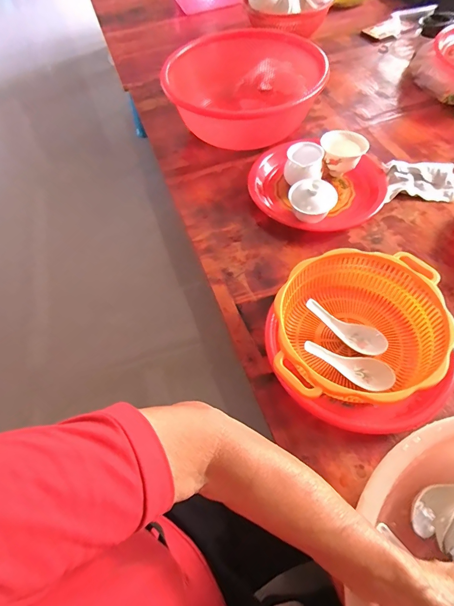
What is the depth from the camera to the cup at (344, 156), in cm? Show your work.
Edge pixels: (320, 144), (369, 144)
Actual span across the line of sight ≈ 9.8 cm
Span in pixels = 369 − 320 = 49 px
Focal length ≈ 350 px
Distance = focal length × actual span / span in pixels = 350 × 9.8 / 49 = 70.0 cm
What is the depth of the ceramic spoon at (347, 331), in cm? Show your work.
Edge pixels: (305, 305), (388, 344)
Actual span across the line of sight ≈ 13.2 cm
Span in pixels = √((388 − 305)² + (344 − 305)²) = 92 px
Distance = focal length × actual span / span in pixels = 350 × 13.2 / 92 = 50.2 cm
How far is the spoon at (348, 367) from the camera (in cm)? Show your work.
Edge pixels: (303, 348), (395, 383)
Actual span across the line of sight ≈ 13.4 cm
Span in pixels = √((395 − 303)² + (383 − 348)²) = 98 px
Distance = focal length × actual span / span in pixels = 350 × 13.4 / 98 = 47.9 cm
